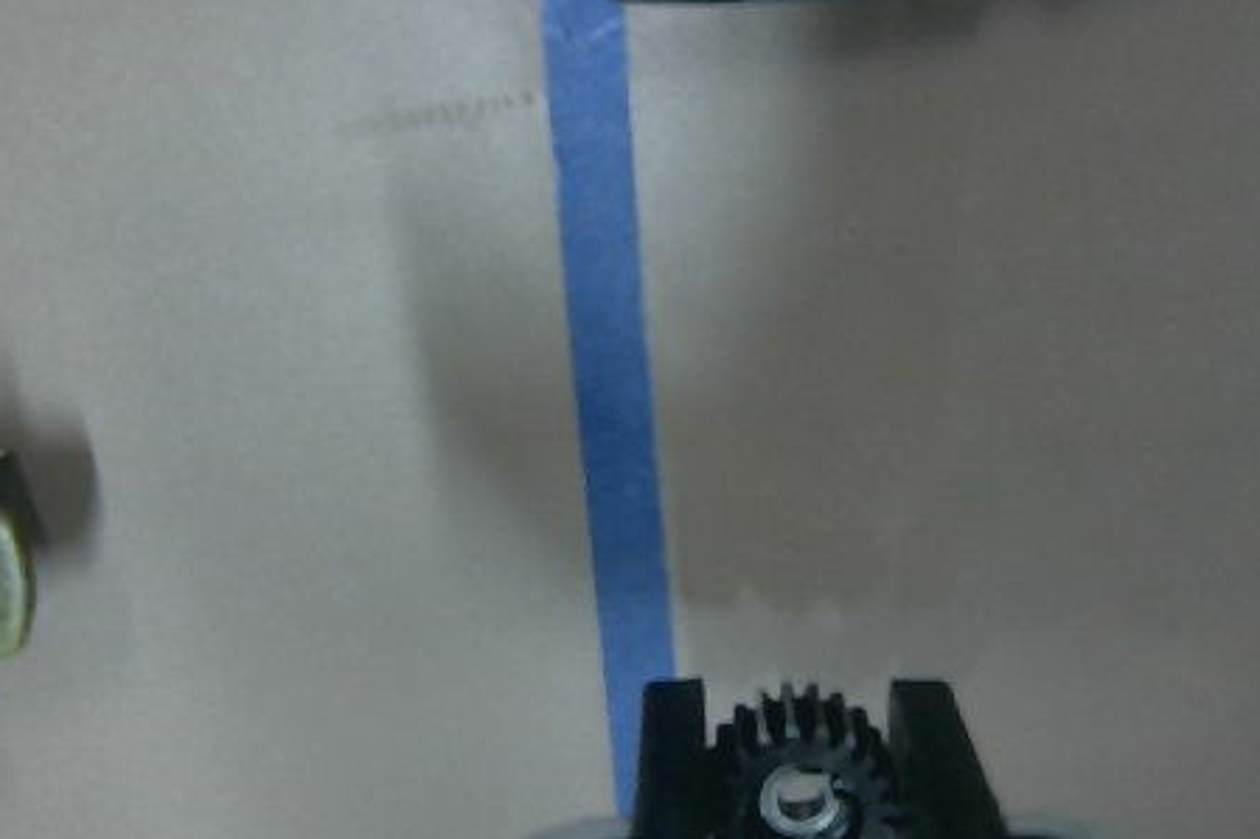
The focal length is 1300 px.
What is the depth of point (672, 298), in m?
0.164
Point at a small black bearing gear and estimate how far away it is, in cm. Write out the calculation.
Pixel: (803, 767)
Edges: (723, 792), (891, 786)
Size in pixels = √((891 − 723)² + (792 − 786)²) = 168 px
Real size ≈ 1.9 cm
Distance = focal length × real size ÷ size in pixels = 1300 × 1.9 ÷ 168 = 14.7 cm
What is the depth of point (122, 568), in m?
0.177
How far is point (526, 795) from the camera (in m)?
0.186
